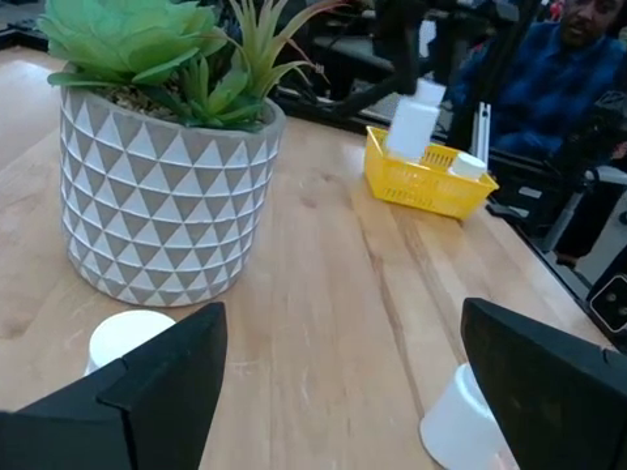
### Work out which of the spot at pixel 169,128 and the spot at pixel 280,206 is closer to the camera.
the spot at pixel 169,128

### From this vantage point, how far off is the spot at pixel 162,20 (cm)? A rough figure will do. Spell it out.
twenty-one centimetres

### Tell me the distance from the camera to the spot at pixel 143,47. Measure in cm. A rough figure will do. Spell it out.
twenty-one centimetres

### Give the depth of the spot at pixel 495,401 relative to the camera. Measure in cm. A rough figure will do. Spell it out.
nine centimetres

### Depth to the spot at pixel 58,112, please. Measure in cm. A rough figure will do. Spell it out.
forty-six centimetres

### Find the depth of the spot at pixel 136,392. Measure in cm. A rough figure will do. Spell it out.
six centimetres

